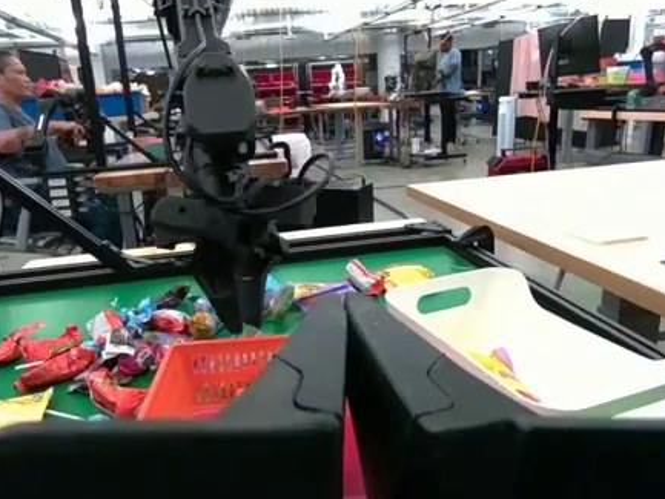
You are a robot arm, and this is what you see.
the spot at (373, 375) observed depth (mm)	77
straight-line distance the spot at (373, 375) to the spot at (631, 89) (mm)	4091
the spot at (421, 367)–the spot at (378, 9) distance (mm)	5455
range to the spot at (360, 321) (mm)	90
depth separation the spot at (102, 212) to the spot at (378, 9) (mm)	2763
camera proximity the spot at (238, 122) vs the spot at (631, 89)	spot at (238, 122)
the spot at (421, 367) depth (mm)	73
